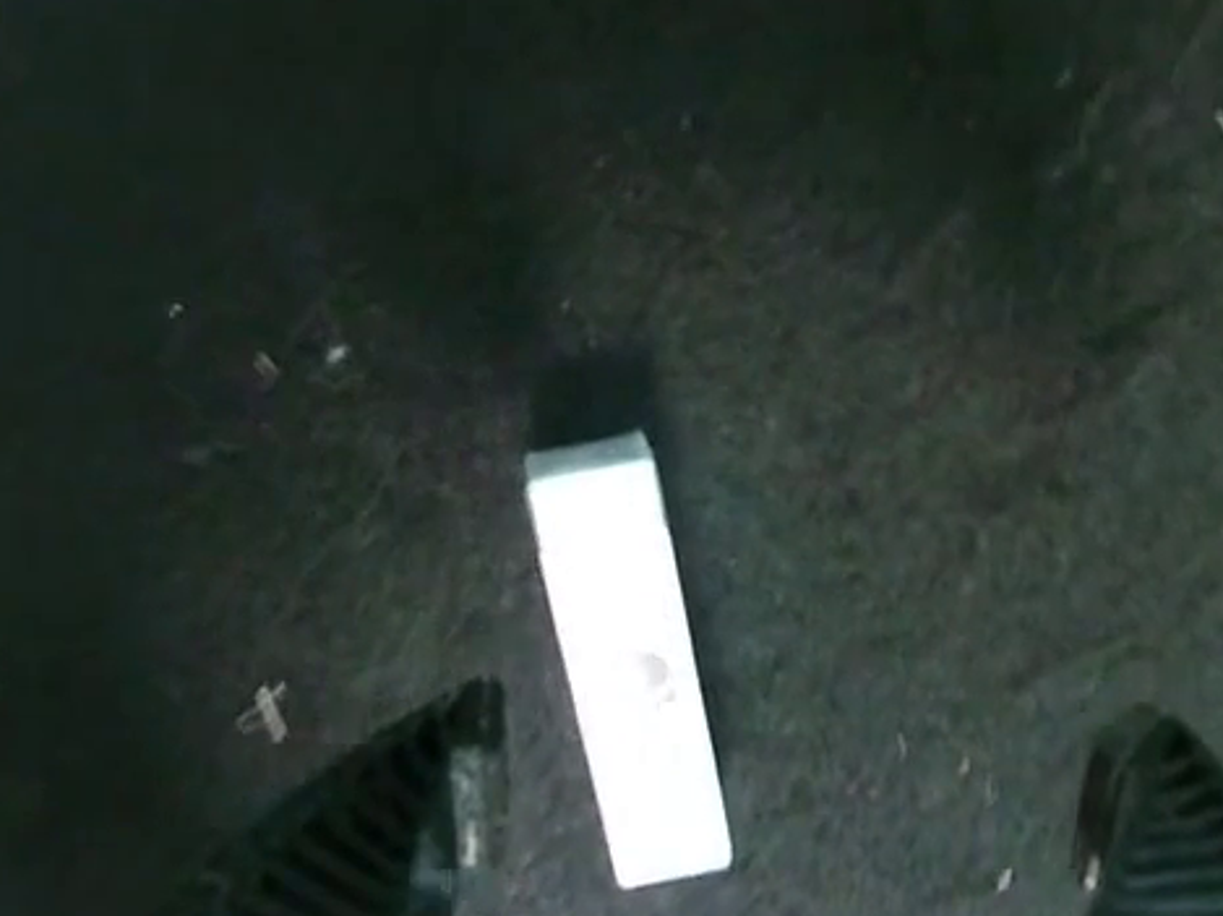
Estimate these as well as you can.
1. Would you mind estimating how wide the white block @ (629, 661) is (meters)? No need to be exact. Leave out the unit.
0.02
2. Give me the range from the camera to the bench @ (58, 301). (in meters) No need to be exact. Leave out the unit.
0.16
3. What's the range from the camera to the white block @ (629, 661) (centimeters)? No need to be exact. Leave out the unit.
17
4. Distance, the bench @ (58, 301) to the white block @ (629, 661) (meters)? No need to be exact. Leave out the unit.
0.09
